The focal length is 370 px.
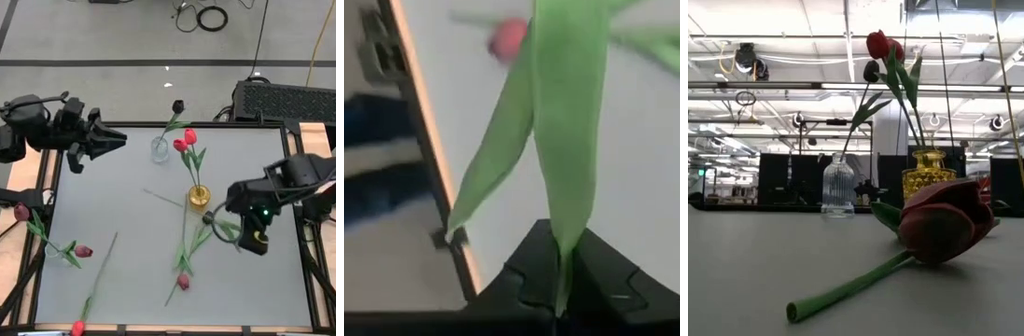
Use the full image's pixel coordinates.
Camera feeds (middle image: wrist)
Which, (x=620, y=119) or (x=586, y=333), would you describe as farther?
(x=620, y=119)

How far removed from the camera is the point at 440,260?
5.116 ft

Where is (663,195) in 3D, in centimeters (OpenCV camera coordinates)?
(14.5, 2.7, 34.6)

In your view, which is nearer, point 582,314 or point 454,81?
point 582,314

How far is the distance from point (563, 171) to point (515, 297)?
33 mm

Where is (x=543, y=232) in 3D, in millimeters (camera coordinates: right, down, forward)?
(8, 17, 95)

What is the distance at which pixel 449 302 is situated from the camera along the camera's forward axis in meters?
1.577

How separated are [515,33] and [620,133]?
0.459 ft

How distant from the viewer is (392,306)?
170.9cm

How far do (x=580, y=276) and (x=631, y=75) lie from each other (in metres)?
0.301

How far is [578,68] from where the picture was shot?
3.10 inches

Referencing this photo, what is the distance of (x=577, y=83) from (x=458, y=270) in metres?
0.418

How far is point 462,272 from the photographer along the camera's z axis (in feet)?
1.511

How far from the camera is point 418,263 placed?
63.28 inches

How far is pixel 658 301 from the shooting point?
6.1 centimetres

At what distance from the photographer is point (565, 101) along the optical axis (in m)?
0.081

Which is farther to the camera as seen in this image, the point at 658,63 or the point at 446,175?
the point at 446,175
